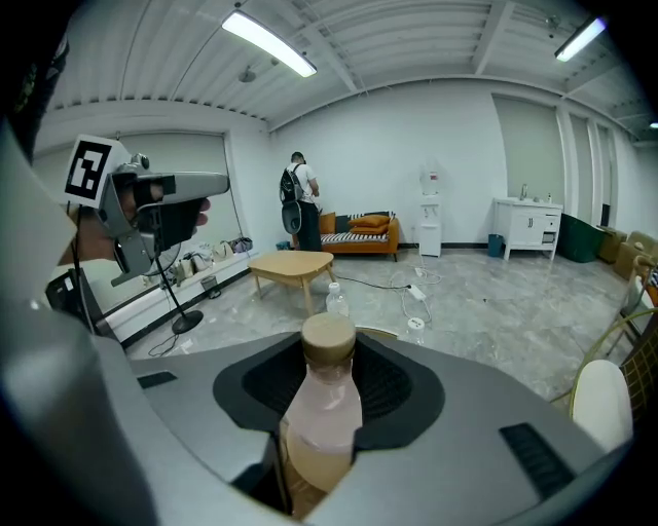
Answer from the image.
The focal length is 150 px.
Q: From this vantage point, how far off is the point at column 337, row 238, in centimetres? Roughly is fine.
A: 246 cm
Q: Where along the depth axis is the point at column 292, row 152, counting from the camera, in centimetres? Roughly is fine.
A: 280 cm
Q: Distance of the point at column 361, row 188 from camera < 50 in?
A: no
